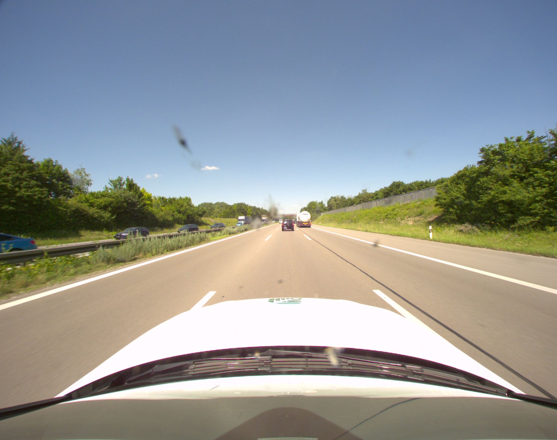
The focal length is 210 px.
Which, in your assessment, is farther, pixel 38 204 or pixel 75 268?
pixel 38 204

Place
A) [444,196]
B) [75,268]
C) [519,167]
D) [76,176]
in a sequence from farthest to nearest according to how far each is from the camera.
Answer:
[76,176]
[444,196]
[519,167]
[75,268]

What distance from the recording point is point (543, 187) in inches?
460

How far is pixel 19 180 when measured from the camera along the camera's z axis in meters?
23.3

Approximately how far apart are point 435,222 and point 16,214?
4542 cm

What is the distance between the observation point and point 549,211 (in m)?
11.1

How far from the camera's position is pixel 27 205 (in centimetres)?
2295

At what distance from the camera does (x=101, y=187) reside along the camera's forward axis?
38.6 m

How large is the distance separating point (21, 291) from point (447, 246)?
16526 mm

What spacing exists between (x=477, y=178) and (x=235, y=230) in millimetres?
23072

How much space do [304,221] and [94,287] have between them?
126 ft

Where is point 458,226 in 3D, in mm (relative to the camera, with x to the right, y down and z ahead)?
(13700, 597, 16176)

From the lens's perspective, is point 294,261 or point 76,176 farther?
point 76,176

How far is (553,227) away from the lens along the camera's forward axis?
11.1m

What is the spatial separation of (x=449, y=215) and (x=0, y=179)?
145 feet

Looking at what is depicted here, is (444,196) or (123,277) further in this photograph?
(444,196)

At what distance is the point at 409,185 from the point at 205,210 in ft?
241

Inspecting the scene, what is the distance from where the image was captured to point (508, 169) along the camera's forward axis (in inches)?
531

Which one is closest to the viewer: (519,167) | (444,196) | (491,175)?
(519,167)

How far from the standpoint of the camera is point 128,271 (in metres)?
6.52

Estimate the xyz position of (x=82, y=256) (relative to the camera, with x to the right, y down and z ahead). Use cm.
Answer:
(-772, 144, 805)

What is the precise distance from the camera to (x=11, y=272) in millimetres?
5531

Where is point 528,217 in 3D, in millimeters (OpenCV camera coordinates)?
(14114, -44, 11957)
